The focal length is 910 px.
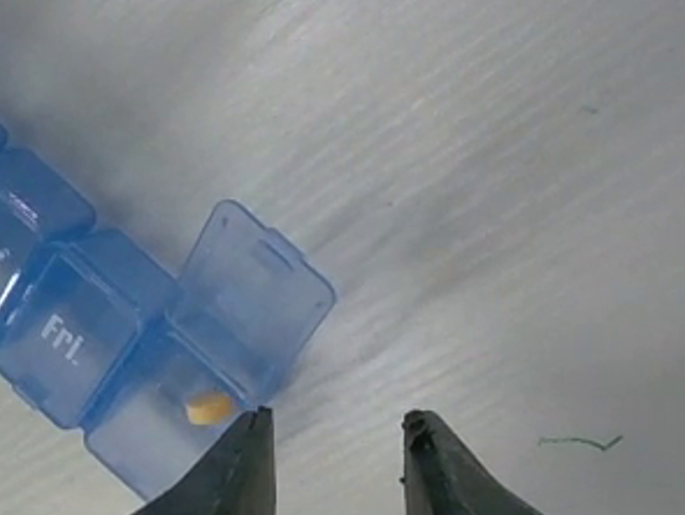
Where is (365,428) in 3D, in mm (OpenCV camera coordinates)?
(5, 39, 203)

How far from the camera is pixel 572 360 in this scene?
0.18 meters

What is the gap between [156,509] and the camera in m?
0.10

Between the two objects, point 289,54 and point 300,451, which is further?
point 300,451

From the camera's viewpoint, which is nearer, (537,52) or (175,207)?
(537,52)

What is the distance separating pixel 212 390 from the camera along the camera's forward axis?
191mm

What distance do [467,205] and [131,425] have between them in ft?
0.29

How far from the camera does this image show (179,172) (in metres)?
0.20

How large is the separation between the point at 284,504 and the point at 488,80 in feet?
0.36

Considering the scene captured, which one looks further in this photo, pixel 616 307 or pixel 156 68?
pixel 156 68

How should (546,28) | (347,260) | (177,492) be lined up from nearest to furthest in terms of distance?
(177,492), (546,28), (347,260)

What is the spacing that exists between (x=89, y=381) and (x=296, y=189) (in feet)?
0.20

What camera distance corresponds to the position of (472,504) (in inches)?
3.91

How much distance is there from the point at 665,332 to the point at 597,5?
62 mm

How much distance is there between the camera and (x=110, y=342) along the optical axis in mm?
195

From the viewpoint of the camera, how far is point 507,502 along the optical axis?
10.1 cm

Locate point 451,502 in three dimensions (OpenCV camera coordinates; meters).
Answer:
(0.012, 0.028, 0.100)

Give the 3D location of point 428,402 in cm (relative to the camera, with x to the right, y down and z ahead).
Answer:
(1.9, 3.2, 19.5)

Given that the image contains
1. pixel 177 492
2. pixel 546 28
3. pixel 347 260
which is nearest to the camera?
pixel 177 492

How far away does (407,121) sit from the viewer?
0.18 meters

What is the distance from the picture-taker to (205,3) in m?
0.19

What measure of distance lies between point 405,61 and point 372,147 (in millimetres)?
18

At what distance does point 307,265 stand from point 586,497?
0.08 meters
